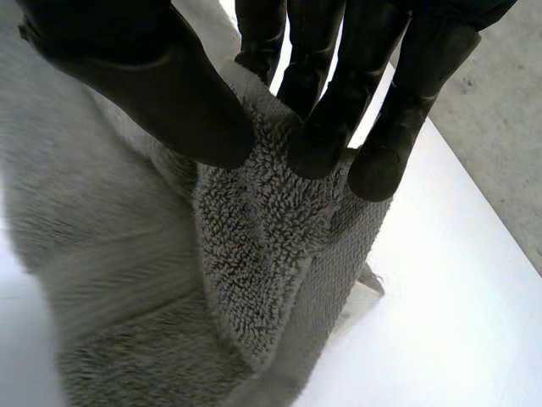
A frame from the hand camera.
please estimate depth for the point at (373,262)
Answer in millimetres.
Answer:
289 mm
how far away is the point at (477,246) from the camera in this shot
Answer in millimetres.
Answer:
426 mm
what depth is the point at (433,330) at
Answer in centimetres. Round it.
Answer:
29 cm
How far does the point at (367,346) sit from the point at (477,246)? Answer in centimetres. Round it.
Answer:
28 cm
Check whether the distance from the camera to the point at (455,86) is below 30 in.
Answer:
yes
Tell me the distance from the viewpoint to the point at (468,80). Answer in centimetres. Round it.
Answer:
53 cm
